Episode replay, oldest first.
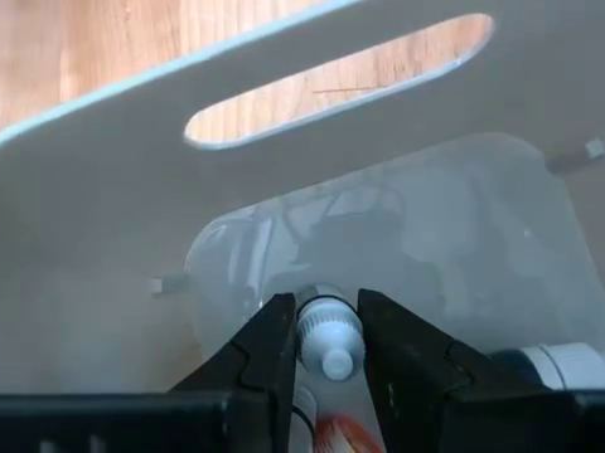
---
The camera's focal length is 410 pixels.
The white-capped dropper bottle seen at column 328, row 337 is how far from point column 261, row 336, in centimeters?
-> 1.4 centimetres.
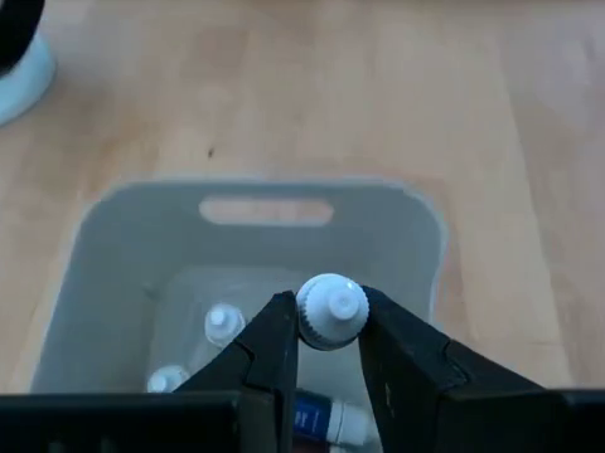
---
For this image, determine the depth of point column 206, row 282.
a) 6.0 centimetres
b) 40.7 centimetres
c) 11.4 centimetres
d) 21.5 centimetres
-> d
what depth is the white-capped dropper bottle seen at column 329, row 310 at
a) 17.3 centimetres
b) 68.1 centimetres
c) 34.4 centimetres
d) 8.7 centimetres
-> d
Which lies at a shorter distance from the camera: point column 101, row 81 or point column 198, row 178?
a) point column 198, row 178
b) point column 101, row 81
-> a
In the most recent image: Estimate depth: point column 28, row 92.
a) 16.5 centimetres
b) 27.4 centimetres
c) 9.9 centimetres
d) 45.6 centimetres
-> b
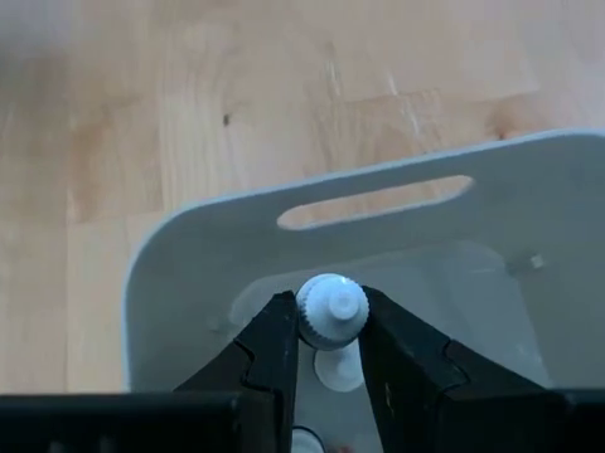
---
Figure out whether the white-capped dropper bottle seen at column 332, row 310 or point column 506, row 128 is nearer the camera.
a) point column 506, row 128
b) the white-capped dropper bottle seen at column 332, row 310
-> b
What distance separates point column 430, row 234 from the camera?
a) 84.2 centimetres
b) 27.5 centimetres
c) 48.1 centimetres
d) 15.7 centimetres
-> d
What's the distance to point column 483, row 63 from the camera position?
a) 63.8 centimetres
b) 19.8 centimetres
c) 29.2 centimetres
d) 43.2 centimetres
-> b
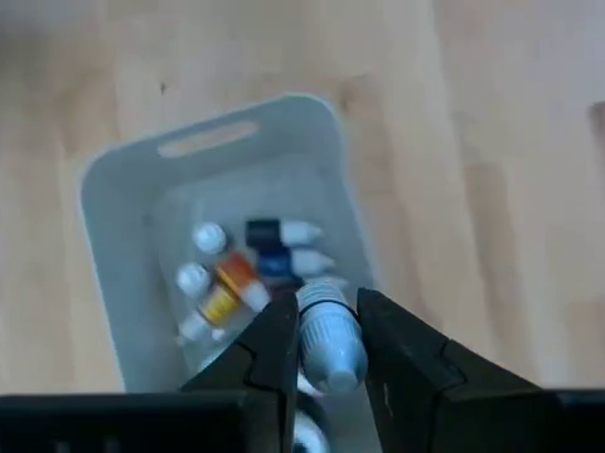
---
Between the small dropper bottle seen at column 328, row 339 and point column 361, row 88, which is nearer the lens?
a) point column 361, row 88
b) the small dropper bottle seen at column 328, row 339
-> b
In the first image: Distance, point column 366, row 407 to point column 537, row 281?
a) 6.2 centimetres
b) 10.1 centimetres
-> a
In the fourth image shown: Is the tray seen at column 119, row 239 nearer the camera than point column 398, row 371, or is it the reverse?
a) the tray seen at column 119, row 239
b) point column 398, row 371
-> b
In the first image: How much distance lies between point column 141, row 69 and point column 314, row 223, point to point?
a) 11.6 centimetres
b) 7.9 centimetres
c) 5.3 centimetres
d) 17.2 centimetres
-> b
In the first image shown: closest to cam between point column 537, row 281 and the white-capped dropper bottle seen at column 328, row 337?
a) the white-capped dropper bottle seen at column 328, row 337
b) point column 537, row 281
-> a
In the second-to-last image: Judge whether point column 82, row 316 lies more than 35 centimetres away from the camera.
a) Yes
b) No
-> b
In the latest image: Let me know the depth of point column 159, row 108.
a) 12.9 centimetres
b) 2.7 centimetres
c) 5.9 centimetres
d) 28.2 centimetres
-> d
